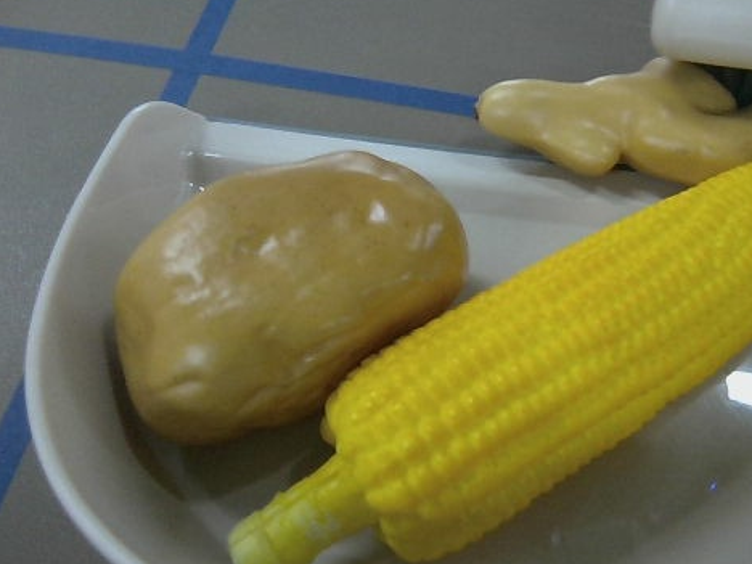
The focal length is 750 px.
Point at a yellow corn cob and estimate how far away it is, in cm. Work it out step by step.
Location: (529, 380)
Opposite edges: (504, 281), (615, 442)
Apparent size = sqrt((615 - 504)^2 + (442 - 281)^2) = 196 px
Physical size: about 4.7 cm
Depth = focal length * physical size / apparent size = 750 * 4.7 / 196 = 18.0 cm
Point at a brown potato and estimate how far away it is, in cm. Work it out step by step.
Location: (290, 269)
Opposite edges: (134, 402), (415, 174)
Apparent size = sqrt((415 - 134)^2 + (402 - 174)^2) = 362 px
Physical size: about 8.7 cm
Depth = focal length * physical size / apparent size = 750 * 8.7 / 362 = 18.0 cm
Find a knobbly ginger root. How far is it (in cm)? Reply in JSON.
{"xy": [666, 119], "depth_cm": 23.2}
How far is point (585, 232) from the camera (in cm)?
24.3
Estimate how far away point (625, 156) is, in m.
0.240
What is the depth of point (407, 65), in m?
0.279
